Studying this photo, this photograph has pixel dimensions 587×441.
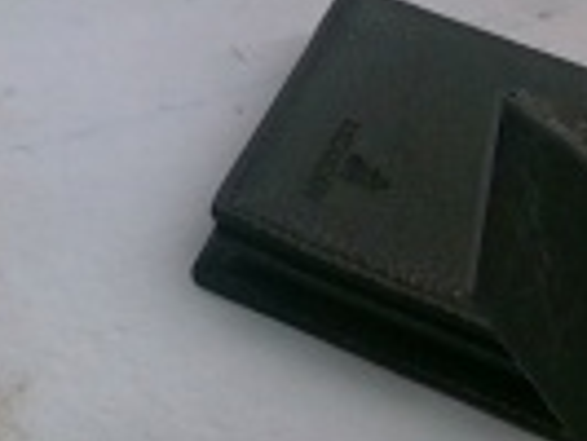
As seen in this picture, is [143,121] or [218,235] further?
[143,121]

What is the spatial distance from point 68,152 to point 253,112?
0.05 metres

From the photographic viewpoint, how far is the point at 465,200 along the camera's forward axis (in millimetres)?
196

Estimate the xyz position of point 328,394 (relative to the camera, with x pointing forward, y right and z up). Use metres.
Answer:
(0.178, 0.005, -0.031)

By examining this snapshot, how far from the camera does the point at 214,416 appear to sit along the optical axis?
169mm

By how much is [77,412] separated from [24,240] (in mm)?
40

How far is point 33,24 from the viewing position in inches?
9.24

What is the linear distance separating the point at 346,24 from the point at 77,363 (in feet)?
0.35

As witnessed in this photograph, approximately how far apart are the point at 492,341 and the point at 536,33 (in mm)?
127

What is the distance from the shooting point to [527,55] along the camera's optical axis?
0.780 ft

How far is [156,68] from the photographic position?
233 mm

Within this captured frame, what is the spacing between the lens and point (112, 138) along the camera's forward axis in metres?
0.21

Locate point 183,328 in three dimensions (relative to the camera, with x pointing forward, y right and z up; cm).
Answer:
(18.0, -2.1, -2.0)

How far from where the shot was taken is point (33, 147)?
0.20 metres

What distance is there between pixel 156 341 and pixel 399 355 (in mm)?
44

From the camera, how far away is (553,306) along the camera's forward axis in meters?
0.10

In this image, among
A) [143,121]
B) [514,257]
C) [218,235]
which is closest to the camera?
[514,257]

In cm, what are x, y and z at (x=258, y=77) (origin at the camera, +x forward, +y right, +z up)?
(23.9, -0.9, 3.6)

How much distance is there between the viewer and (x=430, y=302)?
177mm

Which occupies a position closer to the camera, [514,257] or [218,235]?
[514,257]

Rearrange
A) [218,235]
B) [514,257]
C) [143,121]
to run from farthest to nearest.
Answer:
[143,121], [218,235], [514,257]

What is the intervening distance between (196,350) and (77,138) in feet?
0.20
